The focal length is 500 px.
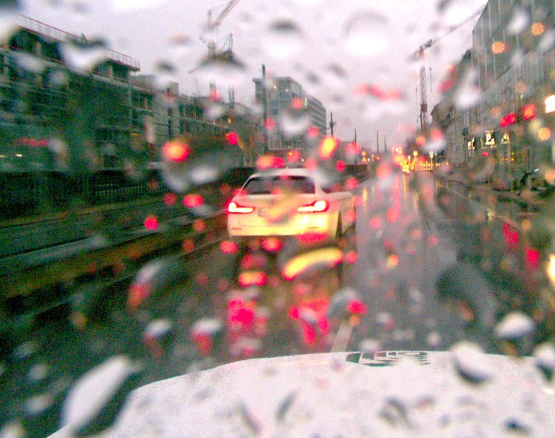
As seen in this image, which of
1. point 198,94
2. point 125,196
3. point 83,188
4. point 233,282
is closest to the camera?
point 83,188

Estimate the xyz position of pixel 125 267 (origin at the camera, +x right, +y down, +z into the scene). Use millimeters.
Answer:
(-2044, 636, 7845)

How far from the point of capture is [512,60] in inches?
1463

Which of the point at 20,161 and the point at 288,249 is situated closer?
the point at 288,249

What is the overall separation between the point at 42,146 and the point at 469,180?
26297 mm

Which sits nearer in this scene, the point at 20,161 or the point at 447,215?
the point at 20,161

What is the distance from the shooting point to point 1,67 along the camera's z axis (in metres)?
63.9

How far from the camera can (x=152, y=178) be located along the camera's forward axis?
9.01 m

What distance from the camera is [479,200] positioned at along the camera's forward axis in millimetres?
34309

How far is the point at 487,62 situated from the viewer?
4834cm

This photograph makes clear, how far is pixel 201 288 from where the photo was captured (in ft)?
24.8

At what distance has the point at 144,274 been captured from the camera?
7.47 m

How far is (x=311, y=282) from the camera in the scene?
7.48m

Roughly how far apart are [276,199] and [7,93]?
68551 millimetres

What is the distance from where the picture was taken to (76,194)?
23.1 feet

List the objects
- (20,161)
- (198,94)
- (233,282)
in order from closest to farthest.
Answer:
(233,282), (20,161), (198,94)

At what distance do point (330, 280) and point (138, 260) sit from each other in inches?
114

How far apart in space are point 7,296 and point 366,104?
194ft

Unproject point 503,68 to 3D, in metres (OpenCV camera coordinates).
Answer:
(19.95, -12.98, 40.52)

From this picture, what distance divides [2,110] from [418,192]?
50.9 m

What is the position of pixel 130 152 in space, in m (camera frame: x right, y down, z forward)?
(-13.65, -6.53, 52.04)

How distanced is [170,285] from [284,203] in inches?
76.2

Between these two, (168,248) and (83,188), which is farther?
(168,248)
